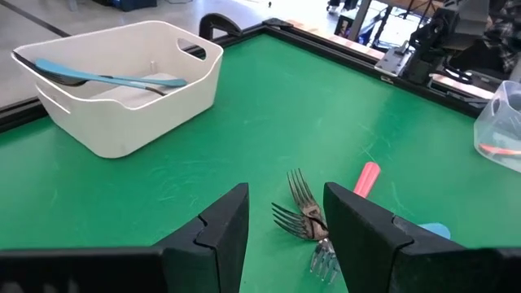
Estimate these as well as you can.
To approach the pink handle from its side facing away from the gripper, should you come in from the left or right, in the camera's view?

right

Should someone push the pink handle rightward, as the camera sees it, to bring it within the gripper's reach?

no

